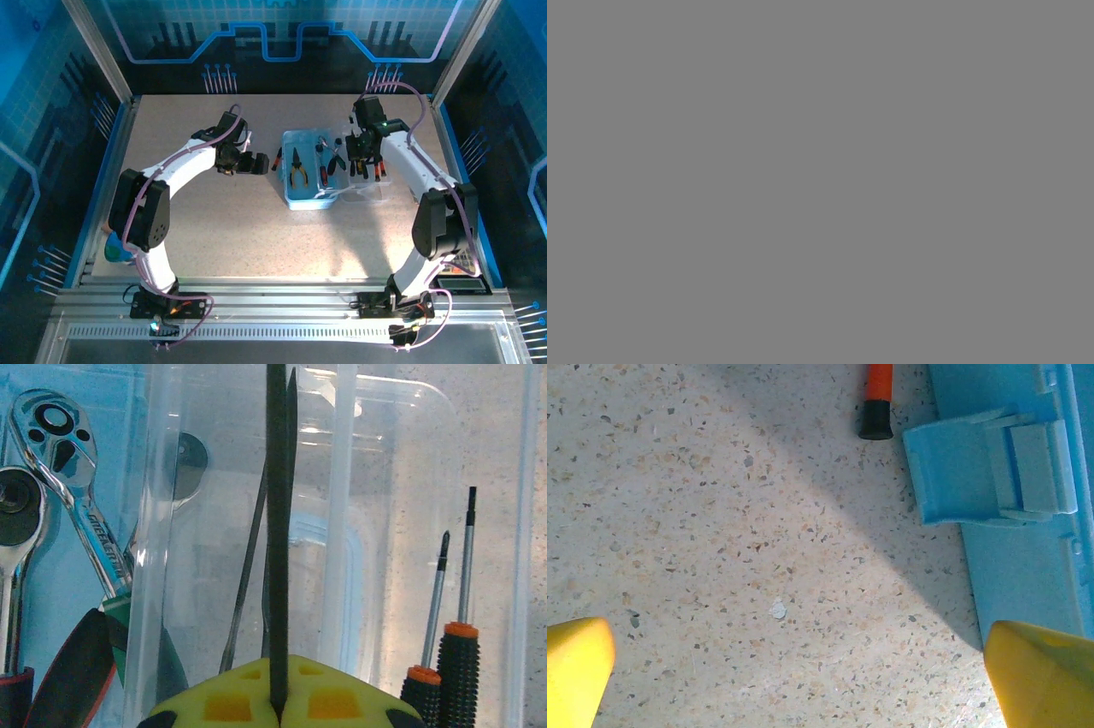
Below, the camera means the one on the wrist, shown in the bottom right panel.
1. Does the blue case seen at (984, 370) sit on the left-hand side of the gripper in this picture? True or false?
false
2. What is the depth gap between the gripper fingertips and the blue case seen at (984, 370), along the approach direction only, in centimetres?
8.8 cm
